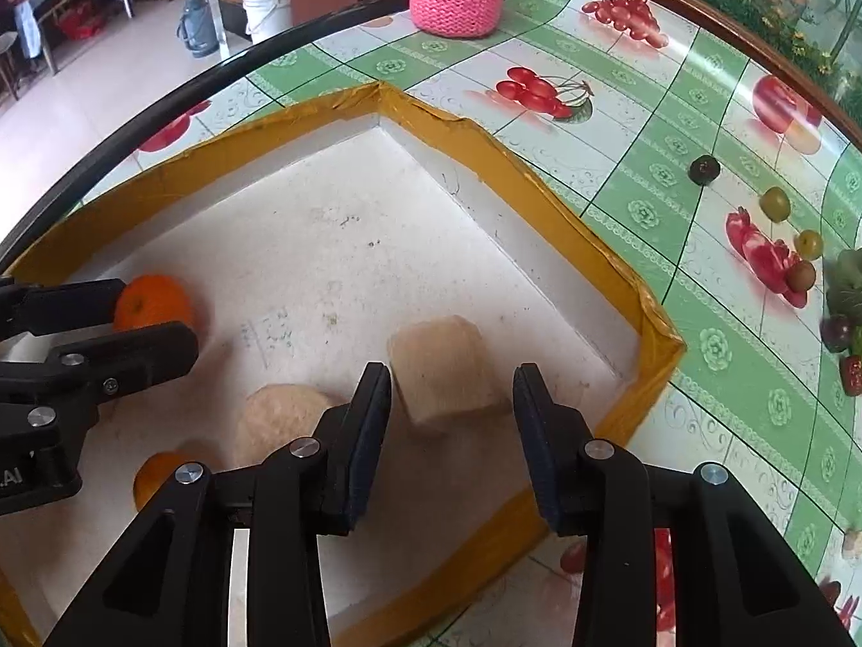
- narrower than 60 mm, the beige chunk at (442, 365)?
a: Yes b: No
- a
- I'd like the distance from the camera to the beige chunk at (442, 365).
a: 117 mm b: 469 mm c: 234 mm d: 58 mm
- a
